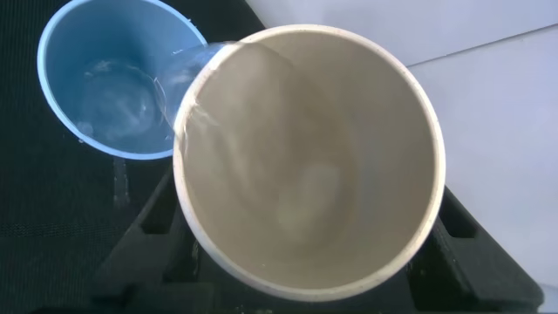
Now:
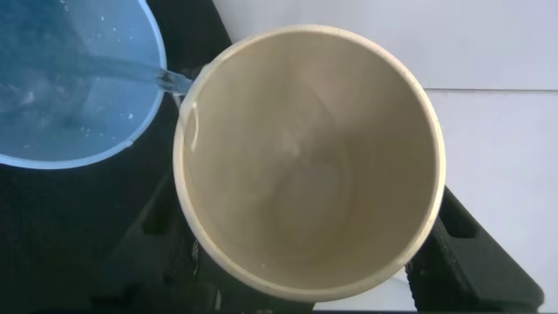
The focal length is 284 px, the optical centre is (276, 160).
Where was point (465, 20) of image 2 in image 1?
out of view
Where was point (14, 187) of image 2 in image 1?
[135, 196]
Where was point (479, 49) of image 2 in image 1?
out of view
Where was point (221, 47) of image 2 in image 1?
hidden
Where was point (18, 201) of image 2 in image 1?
[139, 207]
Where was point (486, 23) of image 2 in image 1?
out of view
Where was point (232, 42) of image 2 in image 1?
hidden
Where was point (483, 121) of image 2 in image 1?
out of view
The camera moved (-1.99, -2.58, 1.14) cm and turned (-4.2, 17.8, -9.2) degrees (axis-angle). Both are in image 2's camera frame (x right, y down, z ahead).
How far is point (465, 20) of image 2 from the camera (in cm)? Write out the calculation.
Same point in image 1: out of view, so can't triangulate
Estimated depth ≈ 21.6 cm
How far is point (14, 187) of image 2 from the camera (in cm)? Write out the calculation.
Same point in image 1: (135, 196)
Lens distortion: small
Corrected for the turn = (135, 196) rotated by (4.2, -17.8, 9.2) degrees = (-2, 144)
Disparity in y = 144 - 187 = -43 px
Pixels from centre = 144 - 160 = -16 px
Depth = (focal length × move down - pixels from centre × move ahead) / disparity = (284 × (-2.58) - (-16) × 1.14) / (-43) = (-732.72 - (-18.24)) / (-43) = -714.48 / (-43) = 16.6 cm
